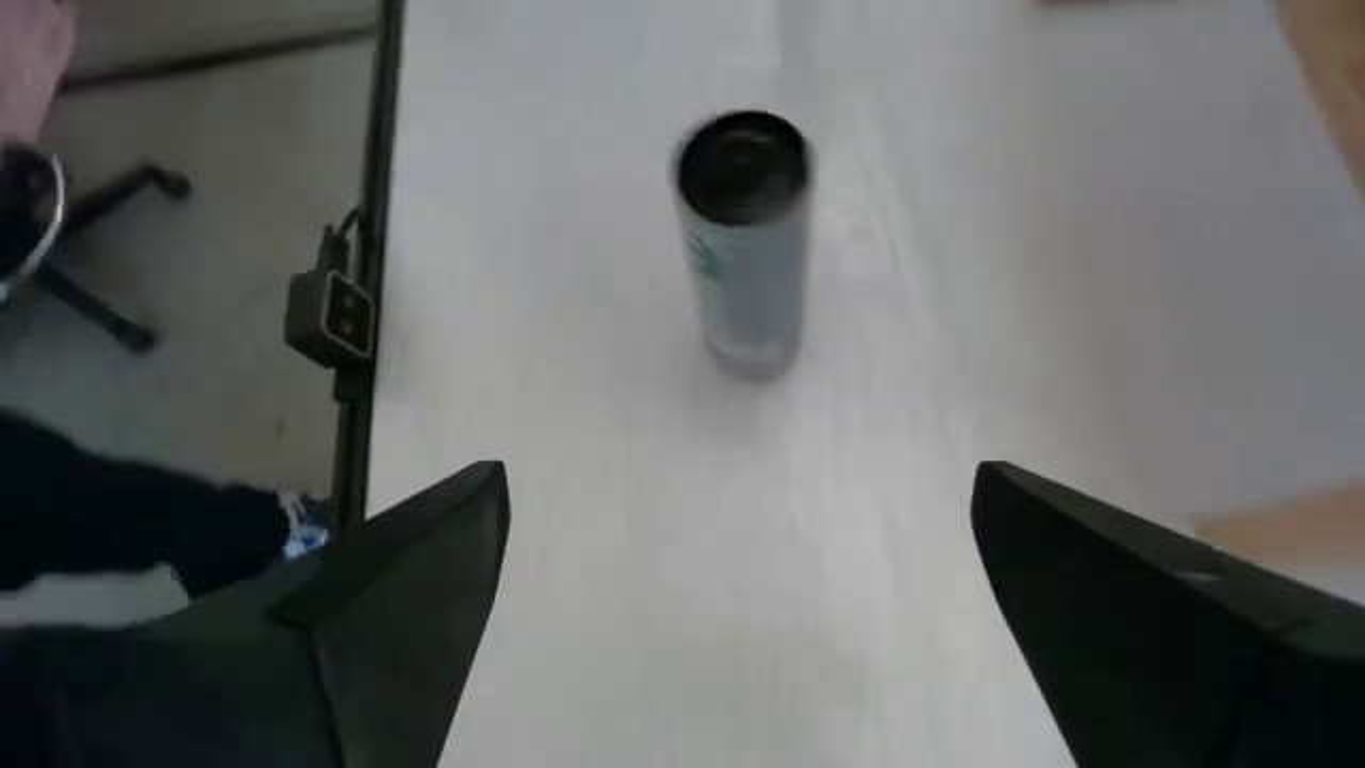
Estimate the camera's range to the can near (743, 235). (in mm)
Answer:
I'd say 271 mm.
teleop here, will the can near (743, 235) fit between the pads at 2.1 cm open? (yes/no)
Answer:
No
